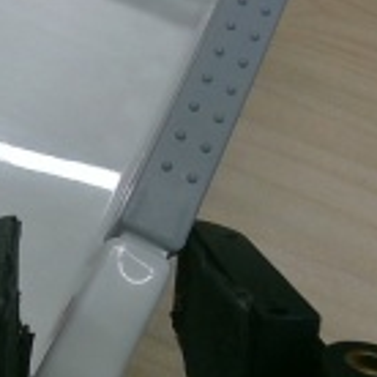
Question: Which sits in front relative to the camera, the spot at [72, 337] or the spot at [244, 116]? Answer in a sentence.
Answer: It looks like the spot at [72, 337] is nearer.

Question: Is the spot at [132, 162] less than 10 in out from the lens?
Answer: yes

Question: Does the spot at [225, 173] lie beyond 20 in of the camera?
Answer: no

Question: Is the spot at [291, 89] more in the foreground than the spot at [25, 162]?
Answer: no

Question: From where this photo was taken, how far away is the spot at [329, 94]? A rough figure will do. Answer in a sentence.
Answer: It's roughly 8 in from the lens.

